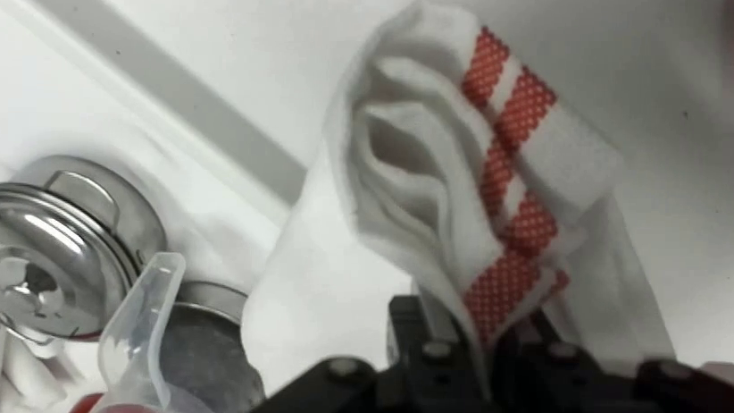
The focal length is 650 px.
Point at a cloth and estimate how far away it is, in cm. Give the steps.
Position in the image: (457, 202)
Endpoints: (434, 4), (455, 318)
Size in the image = √((455 - 434)² + (318 - 4)²) = 315 px
Actual size ≈ 7.3 cm
Distance from the camera = focal length · actual size / size in the image = 650 · 7.3 / 315 = 15.1 cm
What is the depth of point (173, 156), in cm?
31.4
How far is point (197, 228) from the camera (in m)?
0.339
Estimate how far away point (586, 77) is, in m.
0.243
